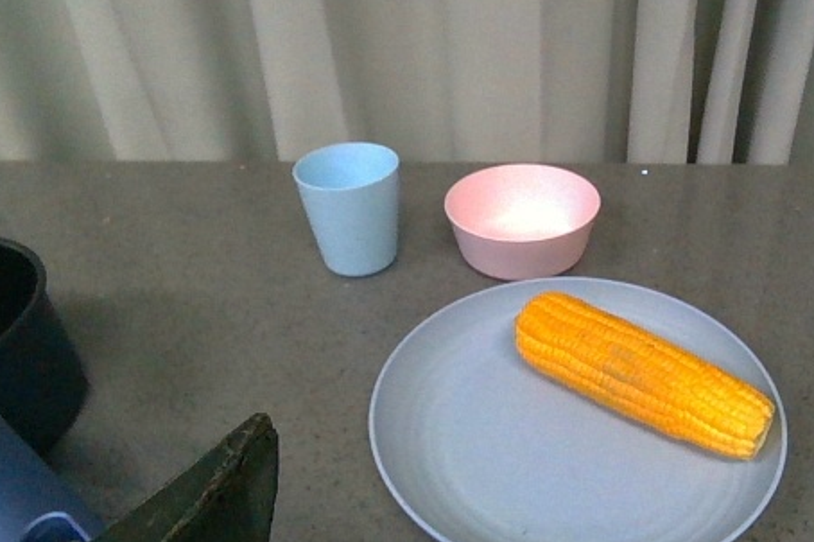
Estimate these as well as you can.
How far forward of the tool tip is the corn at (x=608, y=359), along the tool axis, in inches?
9.6 in.
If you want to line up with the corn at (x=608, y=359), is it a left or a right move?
Right.
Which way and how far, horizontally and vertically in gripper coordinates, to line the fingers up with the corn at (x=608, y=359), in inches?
Right by 1.8 in, down by 6.8 in.
